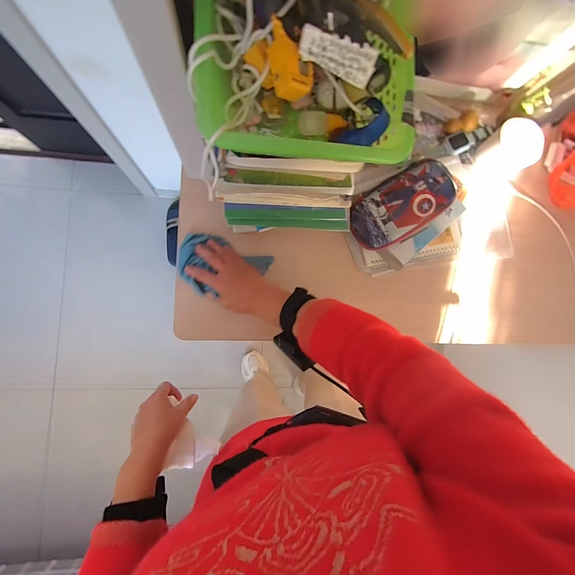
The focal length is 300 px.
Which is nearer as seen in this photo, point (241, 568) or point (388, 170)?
point (241, 568)

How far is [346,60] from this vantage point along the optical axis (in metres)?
0.292

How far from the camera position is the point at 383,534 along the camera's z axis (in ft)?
0.511

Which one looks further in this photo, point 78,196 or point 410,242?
point 78,196

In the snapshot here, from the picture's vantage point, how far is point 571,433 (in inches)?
27.50

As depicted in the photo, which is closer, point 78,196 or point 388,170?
point 388,170

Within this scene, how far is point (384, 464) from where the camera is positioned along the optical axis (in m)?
0.203

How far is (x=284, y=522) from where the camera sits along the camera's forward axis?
20.5 cm

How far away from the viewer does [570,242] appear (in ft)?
2.199

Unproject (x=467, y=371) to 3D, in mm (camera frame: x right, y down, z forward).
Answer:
(525, 244, 879)

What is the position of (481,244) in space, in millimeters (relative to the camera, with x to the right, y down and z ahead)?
(409, -91, 633)

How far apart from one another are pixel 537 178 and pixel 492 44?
1.037 feet

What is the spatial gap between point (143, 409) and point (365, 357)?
1.122 ft

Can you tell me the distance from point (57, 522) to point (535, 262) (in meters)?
1.748

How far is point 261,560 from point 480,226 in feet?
2.254

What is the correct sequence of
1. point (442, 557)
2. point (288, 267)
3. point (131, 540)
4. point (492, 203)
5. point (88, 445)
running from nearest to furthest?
point (442, 557), point (131, 540), point (288, 267), point (492, 203), point (88, 445)

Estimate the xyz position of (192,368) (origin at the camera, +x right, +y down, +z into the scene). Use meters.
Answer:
(-0.433, 0.371, 1.383)

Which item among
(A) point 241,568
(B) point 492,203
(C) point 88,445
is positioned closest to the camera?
(A) point 241,568

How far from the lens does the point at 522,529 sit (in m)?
0.143

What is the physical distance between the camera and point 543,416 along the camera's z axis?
2.444 ft

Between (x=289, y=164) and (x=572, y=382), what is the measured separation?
786 millimetres

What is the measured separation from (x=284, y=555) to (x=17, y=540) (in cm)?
221.3

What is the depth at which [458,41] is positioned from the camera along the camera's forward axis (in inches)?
20.74
